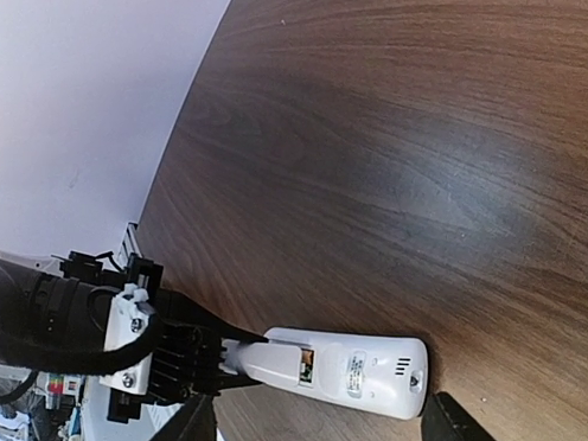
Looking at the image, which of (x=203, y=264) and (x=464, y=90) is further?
(x=203, y=264)

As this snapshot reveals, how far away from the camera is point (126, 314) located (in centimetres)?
17.7

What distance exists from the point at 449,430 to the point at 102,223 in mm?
816

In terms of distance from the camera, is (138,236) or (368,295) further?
(138,236)

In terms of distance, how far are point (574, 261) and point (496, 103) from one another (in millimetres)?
101

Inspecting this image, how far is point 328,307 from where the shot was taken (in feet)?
0.904

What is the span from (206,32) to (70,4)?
270 mm

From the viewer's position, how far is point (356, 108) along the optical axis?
0.304 meters

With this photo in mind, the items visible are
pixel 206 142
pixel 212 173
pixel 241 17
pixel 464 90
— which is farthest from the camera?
pixel 241 17

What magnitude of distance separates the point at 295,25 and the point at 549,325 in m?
0.400

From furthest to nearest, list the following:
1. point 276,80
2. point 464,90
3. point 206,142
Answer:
point 206,142 > point 276,80 > point 464,90

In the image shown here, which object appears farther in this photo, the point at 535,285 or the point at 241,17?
the point at 241,17

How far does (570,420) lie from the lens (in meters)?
0.133

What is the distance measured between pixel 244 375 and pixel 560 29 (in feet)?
0.963

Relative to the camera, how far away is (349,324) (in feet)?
0.839

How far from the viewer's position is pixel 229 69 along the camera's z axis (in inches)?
21.83

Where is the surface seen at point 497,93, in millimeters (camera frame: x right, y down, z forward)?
(117, -73, 203)

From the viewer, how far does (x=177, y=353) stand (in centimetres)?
15.5

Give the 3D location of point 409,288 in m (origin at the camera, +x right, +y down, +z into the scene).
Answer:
(0.067, 0.040, 0.225)

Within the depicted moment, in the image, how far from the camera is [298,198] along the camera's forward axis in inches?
13.21

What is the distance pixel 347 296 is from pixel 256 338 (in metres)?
0.067

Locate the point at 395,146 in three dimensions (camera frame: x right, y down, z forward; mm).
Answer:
(68, -49, 260)

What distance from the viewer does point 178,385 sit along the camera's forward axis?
0.152 meters
